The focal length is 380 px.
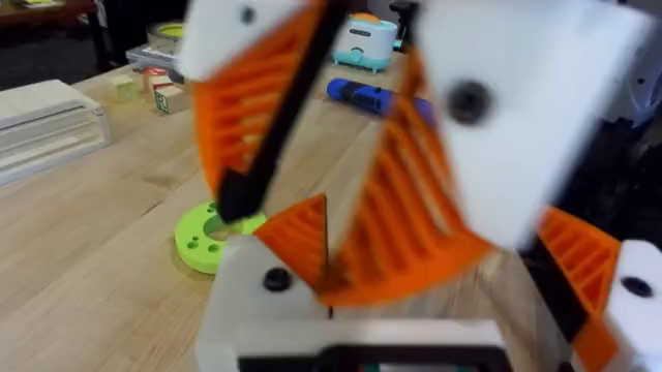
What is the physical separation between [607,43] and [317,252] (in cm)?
12.8

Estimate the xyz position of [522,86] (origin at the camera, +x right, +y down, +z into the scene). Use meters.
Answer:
(0.043, -0.023, 0.084)

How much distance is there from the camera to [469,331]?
3.97 inches

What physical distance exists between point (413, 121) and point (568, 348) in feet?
1.076

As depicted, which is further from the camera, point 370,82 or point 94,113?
point 370,82

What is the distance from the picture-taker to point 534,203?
0.091m

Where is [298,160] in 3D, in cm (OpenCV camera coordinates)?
(-4.0, -3.9, 50.5)

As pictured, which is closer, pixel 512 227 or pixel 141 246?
pixel 512 227

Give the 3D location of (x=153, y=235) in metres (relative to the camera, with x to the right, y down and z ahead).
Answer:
(-0.172, 0.045, 0.372)

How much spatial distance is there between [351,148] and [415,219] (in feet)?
1.449

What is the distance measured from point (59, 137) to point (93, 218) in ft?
0.473

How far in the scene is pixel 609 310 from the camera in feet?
0.526

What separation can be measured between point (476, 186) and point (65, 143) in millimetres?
509

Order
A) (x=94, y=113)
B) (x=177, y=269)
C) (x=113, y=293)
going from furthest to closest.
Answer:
(x=94, y=113) → (x=177, y=269) → (x=113, y=293)

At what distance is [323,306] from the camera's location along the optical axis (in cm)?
15.0

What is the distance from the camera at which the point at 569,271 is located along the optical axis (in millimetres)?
179

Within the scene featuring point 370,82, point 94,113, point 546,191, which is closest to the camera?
point 546,191

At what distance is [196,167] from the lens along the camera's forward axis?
0.467 meters

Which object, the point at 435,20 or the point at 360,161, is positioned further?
the point at 360,161

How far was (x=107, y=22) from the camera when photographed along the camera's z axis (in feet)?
7.728

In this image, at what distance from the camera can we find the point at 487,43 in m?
0.087

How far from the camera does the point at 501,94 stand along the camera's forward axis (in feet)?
0.283

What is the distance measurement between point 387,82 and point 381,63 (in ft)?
0.159
